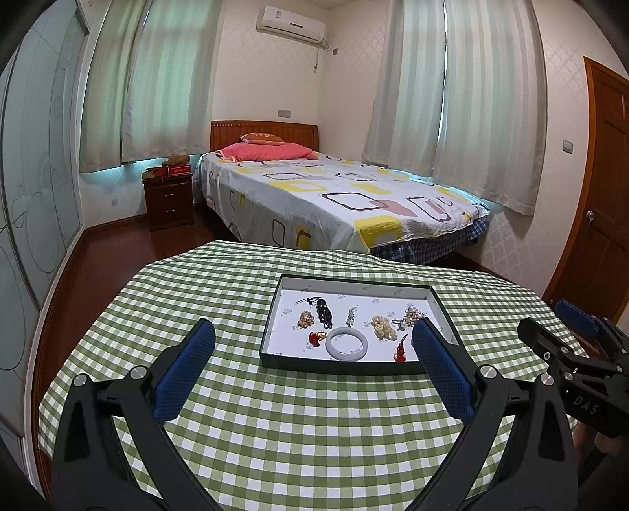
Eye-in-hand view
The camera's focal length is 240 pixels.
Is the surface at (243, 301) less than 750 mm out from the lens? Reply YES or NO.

YES

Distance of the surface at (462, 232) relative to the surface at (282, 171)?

1175 mm

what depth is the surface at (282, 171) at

1453 mm

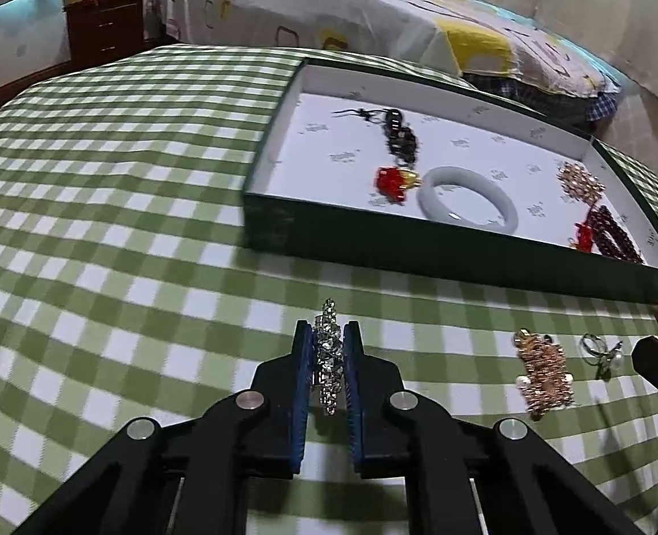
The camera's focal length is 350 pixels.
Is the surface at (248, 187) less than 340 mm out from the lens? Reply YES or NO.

YES

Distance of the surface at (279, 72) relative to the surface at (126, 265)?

276 mm

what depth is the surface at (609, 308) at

179 mm

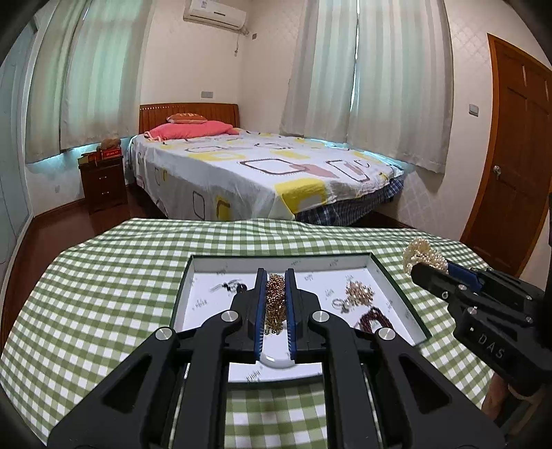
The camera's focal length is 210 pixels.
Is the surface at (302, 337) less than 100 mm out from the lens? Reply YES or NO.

YES

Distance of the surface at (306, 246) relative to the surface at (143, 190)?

2178 mm

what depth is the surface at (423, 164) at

1328 mm

